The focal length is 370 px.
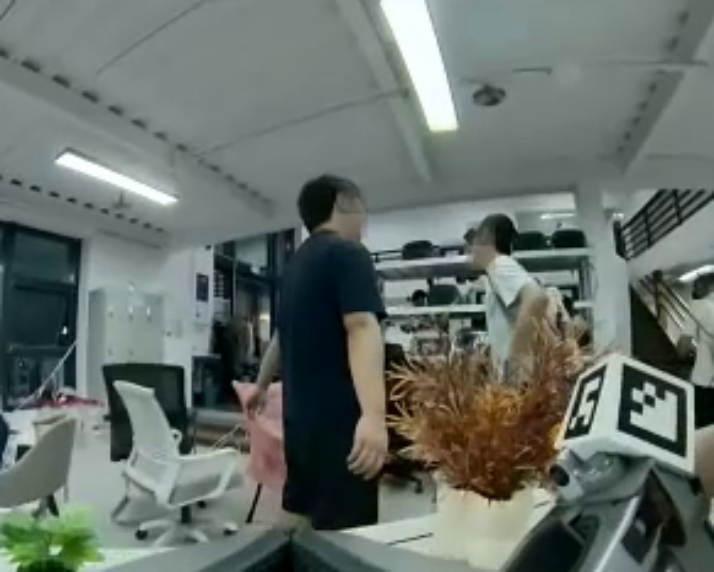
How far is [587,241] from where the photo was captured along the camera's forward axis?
326.4 cm

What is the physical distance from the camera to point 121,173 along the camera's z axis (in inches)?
100.34

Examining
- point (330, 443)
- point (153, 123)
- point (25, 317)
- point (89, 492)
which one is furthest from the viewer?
point (25, 317)

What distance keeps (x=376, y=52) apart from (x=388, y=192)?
6.552ft

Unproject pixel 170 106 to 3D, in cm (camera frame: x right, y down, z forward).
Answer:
(-130.0, -137.2, 242.8)

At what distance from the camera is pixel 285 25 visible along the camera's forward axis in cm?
193.5

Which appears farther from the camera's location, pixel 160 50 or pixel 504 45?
pixel 504 45

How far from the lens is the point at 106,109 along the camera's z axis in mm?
2242

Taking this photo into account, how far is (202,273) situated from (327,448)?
13.642 feet

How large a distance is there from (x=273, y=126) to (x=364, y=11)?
139.9 cm

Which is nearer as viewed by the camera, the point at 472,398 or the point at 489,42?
the point at 472,398

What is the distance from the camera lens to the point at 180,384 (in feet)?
6.025

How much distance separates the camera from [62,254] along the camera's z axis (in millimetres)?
3458

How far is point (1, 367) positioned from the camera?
104.33 inches

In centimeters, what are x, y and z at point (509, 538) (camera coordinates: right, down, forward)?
(16.9, 25.2, 32.6)

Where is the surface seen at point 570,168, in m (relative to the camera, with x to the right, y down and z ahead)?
(2.049, -1.158, 3.440)

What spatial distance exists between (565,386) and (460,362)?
0.104 m

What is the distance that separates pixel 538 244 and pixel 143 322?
414.4 cm

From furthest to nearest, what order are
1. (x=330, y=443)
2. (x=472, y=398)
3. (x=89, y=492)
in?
(x=89, y=492)
(x=330, y=443)
(x=472, y=398)

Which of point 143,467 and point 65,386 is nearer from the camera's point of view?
point 143,467

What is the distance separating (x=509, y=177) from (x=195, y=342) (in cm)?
415.5

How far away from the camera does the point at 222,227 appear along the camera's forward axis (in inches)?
169.67

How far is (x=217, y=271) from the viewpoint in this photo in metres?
4.673
